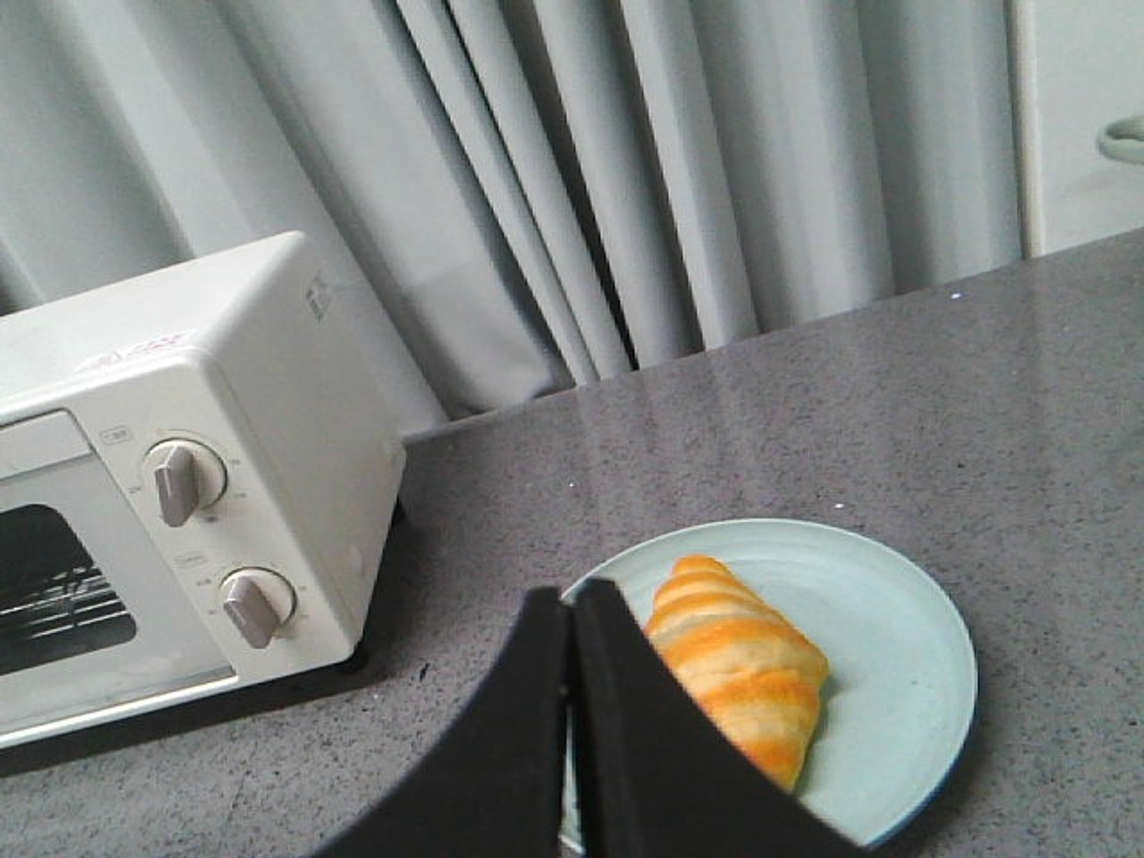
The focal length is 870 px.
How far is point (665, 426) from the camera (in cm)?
62.5
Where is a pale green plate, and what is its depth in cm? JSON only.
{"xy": [900, 696], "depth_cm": 36.3}
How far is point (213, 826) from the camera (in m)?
0.415
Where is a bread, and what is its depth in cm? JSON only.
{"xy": [753, 671], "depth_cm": 34.5}
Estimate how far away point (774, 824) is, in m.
0.063
